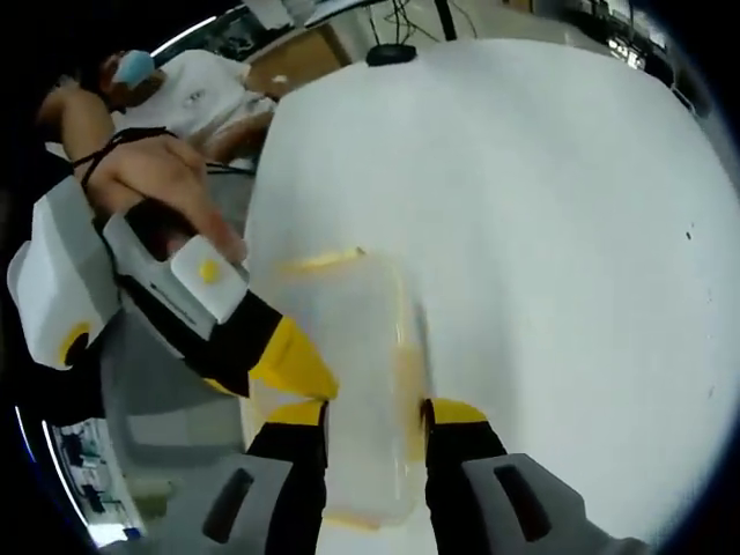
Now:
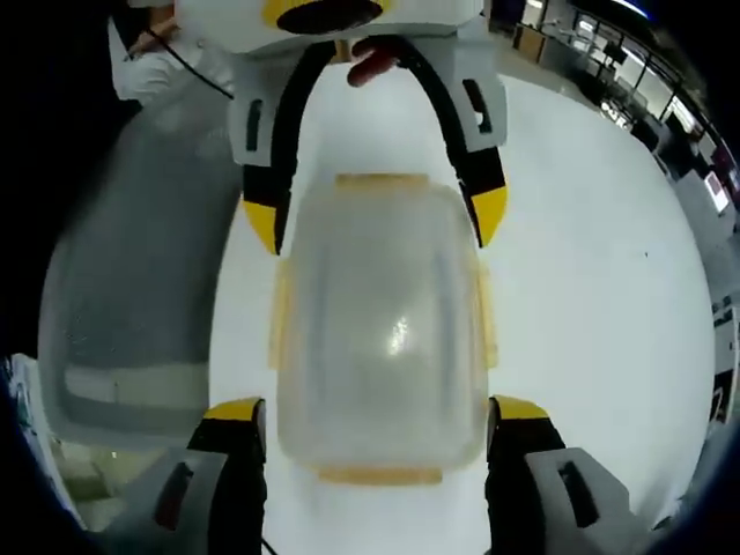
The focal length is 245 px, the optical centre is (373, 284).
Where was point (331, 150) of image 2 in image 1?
[305, 198]
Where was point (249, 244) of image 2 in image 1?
hidden
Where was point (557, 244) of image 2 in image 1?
[563, 261]
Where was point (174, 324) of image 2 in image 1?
hidden
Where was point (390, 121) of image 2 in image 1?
[359, 145]
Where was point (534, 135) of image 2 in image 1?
[531, 109]
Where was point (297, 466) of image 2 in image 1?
hidden
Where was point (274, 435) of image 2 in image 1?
hidden
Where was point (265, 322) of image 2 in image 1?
hidden
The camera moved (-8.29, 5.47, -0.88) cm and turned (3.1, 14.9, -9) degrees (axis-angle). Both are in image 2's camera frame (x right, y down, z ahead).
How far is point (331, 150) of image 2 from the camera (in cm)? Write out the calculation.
Same point in image 1: (305, 198)
Lens distortion: too large to triangulate
Depth by eye ≈ 25.8 cm
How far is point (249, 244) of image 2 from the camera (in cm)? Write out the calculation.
Same point in image 1: hidden, so can't triangulate
Depth by eye ≈ 22.0 cm
